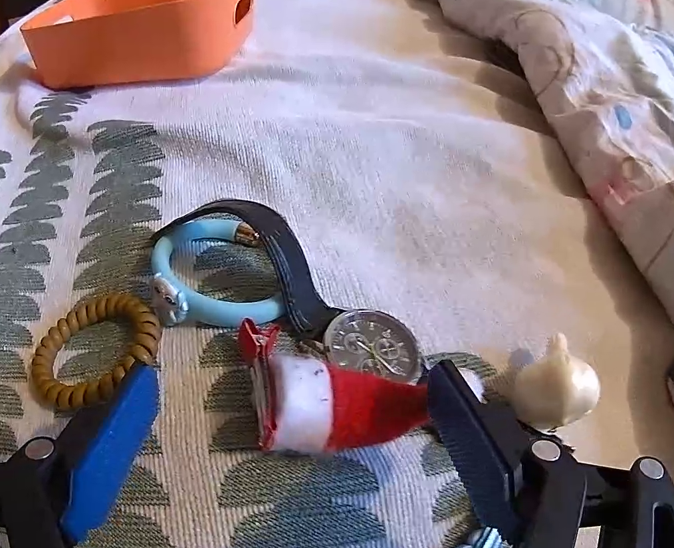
Q1. How far away does pixel (339, 108) sit from the point where this was shot? [mm]
A1. 266

Q2. depth check: pixel (278, 82) vs pixel (195, 257), which is farther
A2. pixel (278, 82)

Q3. Compute the depth of pixel (291, 465) in camera coordinates. [mm]
A3. 116

